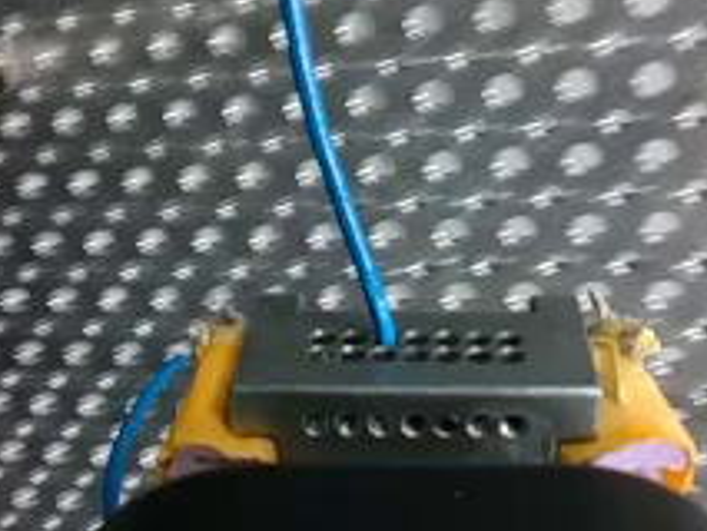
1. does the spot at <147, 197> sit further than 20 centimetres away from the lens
Yes.
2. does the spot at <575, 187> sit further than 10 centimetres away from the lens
Yes.
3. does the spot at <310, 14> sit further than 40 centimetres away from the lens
No.
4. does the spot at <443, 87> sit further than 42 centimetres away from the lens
No.
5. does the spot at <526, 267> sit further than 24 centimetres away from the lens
Yes.
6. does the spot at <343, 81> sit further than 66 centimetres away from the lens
No.
